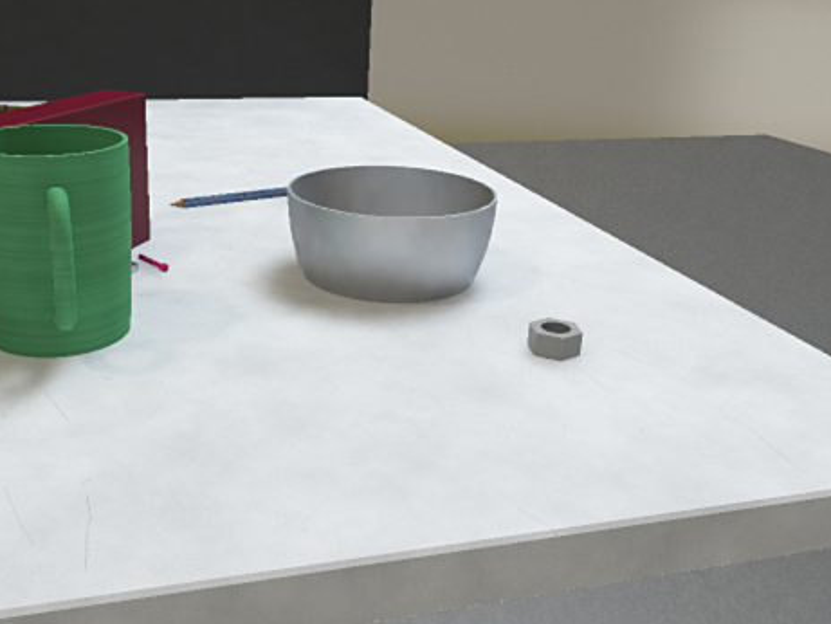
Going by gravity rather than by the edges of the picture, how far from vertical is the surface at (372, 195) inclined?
8°.
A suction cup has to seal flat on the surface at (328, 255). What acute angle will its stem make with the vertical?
79°.
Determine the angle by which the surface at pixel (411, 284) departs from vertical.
17°.
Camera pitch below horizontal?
22°.
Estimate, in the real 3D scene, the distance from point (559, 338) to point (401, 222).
4.5 inches.
